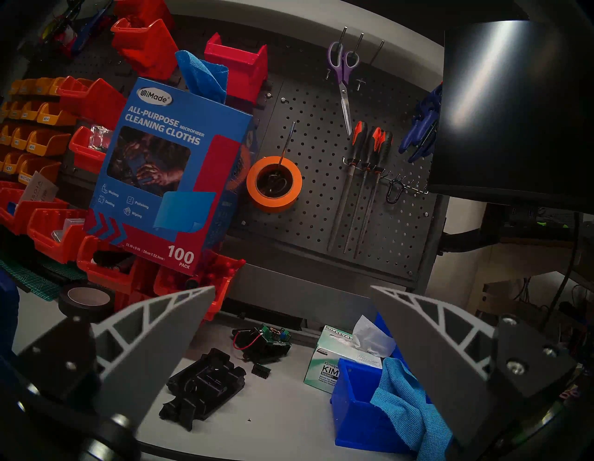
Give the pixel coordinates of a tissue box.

(x=333, y=357)

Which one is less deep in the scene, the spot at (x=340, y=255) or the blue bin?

The blue bin.

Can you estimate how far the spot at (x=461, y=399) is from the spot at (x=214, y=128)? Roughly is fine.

34 cm.

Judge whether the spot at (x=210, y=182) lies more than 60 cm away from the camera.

No.

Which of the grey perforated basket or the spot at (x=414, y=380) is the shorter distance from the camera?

I can't find the grey perforated basket in this picture.

